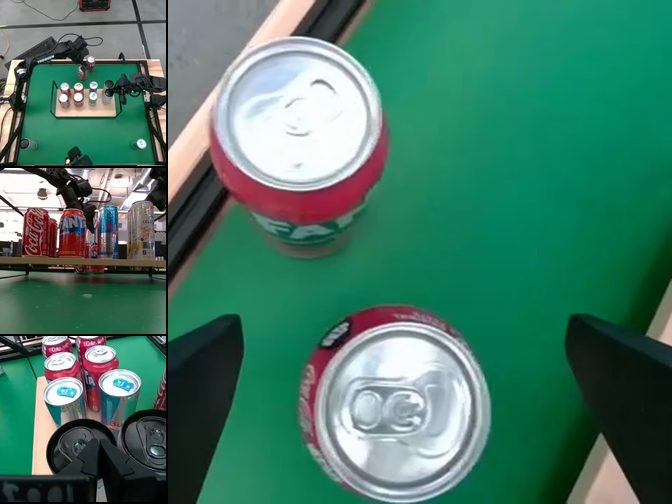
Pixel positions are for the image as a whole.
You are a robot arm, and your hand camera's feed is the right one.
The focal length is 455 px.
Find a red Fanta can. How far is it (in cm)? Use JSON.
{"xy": [297, 147], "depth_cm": 14.5}
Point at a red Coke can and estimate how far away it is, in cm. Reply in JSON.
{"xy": [393, 406], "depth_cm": 13.4}
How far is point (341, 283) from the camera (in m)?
0.263
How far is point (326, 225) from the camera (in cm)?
17.5
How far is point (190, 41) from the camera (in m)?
1.033
